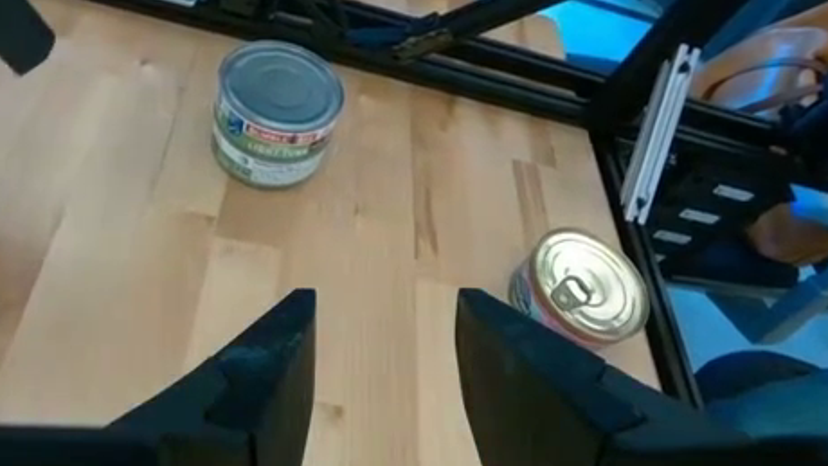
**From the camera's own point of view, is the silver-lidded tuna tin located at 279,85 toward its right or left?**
Left.

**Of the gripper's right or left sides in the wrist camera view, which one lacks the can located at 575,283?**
Left.

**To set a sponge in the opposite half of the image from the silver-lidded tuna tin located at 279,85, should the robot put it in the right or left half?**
Right.

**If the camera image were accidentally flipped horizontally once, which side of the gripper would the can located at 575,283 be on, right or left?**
Left.

